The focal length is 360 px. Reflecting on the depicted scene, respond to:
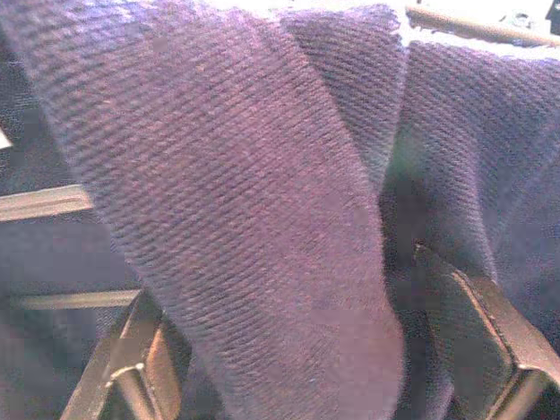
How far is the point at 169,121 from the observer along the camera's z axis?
5.6cm

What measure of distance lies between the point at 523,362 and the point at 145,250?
0.066 m

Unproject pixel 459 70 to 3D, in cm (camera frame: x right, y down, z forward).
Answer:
(3.3, -2.6, 6.6)

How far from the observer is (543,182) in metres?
0.078

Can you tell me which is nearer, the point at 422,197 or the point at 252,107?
the point at 252,107

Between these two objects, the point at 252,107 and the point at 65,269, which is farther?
the point at 65,269

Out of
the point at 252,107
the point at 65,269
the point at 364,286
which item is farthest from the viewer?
the point at 65,269

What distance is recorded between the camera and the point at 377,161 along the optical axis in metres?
0.070

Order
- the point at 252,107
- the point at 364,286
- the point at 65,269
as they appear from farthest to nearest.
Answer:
the point at 65,269, the point at 364,286, the point at 252,107

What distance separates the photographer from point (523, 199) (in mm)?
81

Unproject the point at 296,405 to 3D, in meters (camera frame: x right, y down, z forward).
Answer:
(0.003, 0.037, 0.070)

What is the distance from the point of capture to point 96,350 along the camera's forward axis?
6.9 cm

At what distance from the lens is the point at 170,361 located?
70mm

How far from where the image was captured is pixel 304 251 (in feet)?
0.242

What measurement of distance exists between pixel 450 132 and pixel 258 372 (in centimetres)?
5.7

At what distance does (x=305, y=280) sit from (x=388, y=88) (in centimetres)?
4.1

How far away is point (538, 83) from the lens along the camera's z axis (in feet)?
0.222

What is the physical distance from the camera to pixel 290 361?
6.5 centimetres

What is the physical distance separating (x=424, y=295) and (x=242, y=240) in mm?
53

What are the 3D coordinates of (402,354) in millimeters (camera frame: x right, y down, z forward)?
(33, 39, 98)
